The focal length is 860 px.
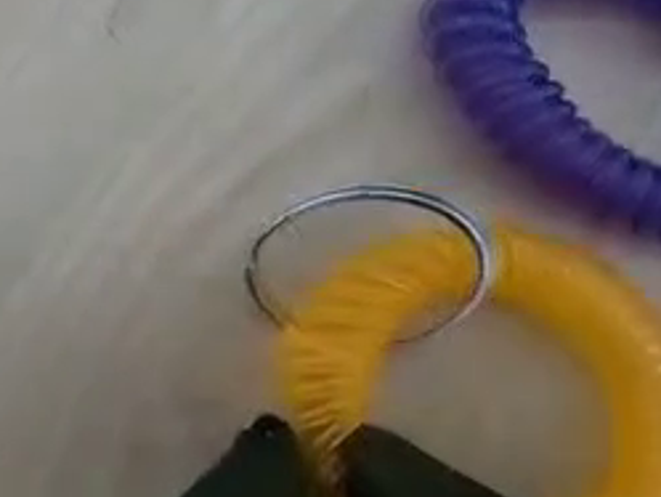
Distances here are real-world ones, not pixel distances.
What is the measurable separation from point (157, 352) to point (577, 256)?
0.051m

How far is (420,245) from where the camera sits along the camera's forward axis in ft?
0.337

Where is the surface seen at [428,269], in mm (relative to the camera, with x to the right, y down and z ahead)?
(11, 3, 102)

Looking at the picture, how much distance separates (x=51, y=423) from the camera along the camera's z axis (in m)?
0.094

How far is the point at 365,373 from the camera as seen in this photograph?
99 mm

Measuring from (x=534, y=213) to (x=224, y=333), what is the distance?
4.1 centimetres

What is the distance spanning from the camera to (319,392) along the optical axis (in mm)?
97

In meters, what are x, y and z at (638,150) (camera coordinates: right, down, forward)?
(0.038, -0.012, 0.115)

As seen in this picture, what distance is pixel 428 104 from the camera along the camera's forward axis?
110mm

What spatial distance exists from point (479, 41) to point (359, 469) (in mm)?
52

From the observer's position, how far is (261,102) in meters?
0.104

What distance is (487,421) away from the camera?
0.107 metres

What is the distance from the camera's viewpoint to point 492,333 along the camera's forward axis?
10.8 cm

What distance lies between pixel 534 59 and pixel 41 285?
0.209ft

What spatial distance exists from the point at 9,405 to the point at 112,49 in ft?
0.143

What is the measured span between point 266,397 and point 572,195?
0.044m

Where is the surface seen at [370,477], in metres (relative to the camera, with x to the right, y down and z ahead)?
(0.004, 0.023, 0.085)

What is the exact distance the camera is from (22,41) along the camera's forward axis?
10.2 centimetres
